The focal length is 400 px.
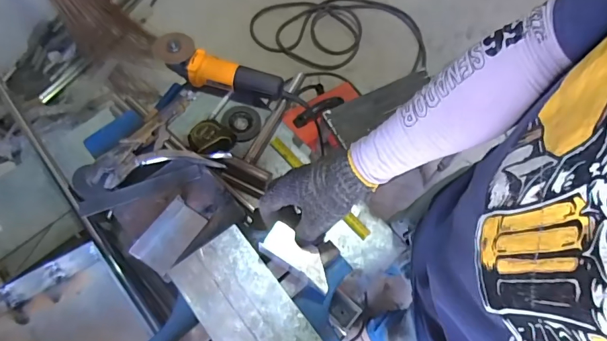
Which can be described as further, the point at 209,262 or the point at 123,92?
the point at 123,92

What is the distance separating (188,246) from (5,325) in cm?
33.7

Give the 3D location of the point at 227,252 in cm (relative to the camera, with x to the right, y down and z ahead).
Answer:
(-9.6, 10.4, 51.3)

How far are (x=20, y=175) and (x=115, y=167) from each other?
0.97 metres

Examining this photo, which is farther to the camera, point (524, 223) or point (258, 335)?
point (258, 335)

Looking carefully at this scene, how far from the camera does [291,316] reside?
490mm

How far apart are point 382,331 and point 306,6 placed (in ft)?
4.34

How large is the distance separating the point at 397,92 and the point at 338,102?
0.785ft

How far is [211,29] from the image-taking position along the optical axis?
5.586 feet

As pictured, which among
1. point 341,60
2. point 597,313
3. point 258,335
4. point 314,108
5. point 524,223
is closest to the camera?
point 597,313

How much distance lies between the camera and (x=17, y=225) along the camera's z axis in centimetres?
138.3

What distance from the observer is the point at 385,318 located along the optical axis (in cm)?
108.4

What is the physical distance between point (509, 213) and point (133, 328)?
0.61m

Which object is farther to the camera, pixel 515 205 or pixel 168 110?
pixel 168 110

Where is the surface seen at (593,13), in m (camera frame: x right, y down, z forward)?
(0.212, -0.114, 0.294)

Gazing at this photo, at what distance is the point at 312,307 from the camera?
51.2cm

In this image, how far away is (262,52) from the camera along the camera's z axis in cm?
171.7

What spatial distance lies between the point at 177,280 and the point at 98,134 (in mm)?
320

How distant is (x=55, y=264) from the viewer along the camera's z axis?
2.190 feet

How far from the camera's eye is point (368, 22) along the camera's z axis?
1.74 meters

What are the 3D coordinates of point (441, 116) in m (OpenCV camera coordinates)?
(0.138, -0.054, 0.403)

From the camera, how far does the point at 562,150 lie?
0.28 meters

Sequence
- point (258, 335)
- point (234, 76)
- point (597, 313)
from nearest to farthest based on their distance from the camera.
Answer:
point (597, 313) < point (258, 335) < point (234, 76)
